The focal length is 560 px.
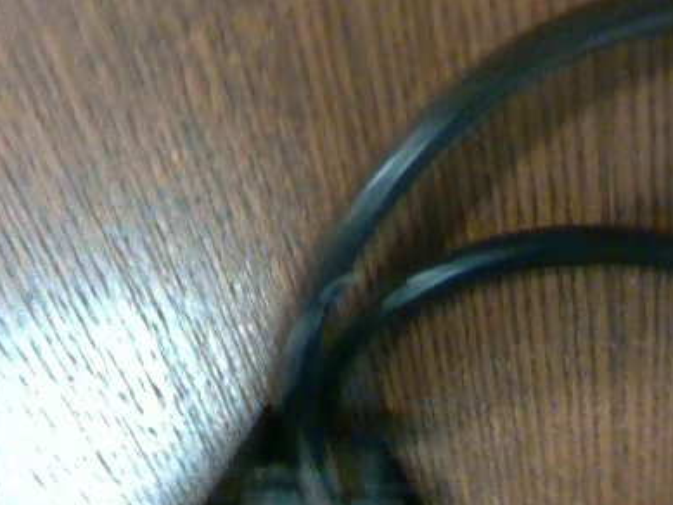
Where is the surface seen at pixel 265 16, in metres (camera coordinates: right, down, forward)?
(-0.009, -0.030, 0.070)

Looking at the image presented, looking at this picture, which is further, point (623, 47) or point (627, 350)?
point (627, 350)

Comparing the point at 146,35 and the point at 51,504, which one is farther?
the point at 51,504

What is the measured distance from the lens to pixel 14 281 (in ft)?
0.277

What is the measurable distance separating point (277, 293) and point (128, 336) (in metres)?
0.026

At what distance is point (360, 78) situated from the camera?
73 millimetres

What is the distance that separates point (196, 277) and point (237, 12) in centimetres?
3.7

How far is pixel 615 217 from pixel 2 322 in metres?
0.095

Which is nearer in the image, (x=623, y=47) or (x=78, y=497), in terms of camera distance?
(x=623, y=47)

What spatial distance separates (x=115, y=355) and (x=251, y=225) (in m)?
0.034

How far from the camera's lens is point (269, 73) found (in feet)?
0.238

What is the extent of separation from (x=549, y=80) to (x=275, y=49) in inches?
1.42

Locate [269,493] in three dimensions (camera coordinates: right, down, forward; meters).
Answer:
(-0.010, 0.037, 0.086)

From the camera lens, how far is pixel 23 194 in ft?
0.258

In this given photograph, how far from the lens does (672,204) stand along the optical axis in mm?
82

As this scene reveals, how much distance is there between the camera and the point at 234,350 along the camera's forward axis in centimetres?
9.1

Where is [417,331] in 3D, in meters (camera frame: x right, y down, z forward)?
(0.013, 0.012, 0.089)

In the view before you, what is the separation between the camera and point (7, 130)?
7.5 cm

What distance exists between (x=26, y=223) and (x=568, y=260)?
80 millimetres

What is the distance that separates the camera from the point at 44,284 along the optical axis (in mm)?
85

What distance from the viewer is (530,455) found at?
4.02 inches
